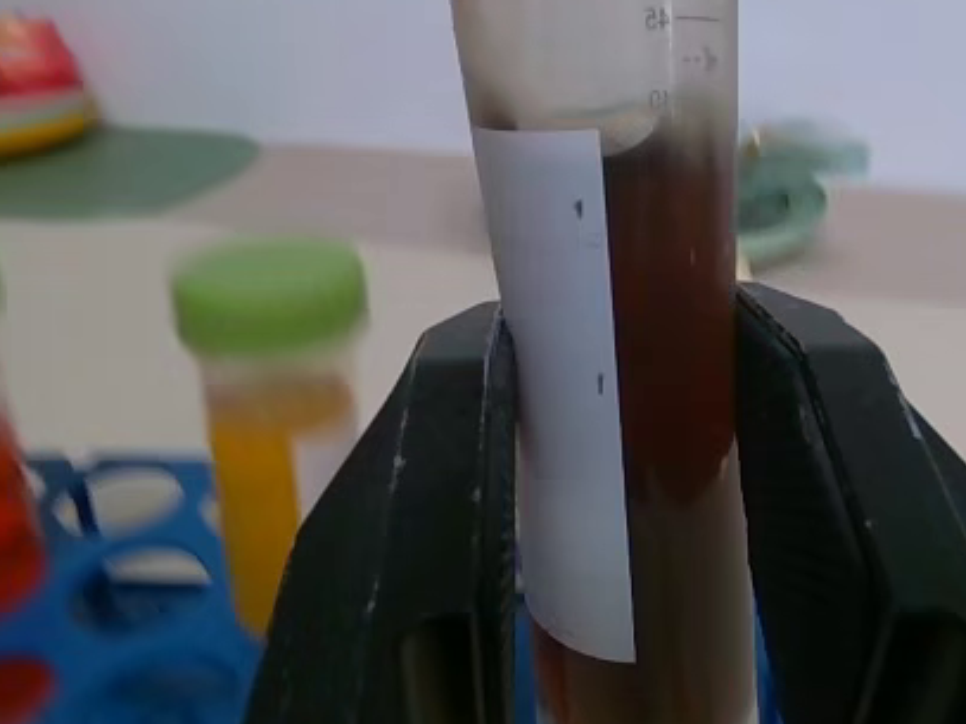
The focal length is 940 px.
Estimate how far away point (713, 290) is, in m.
0.085
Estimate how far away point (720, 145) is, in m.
0.081
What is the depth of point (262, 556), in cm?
17.9
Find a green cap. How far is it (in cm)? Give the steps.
Position in the image: (250, 295)
Edge pixels: (174, 297), (364, 297)
Span in the image = 364 - 174 = 190 px
Real span ≈ 3.5 cm
Depth = focal length * real span / span in the image = 940 * 3.5 / 190 = 17.3 cm
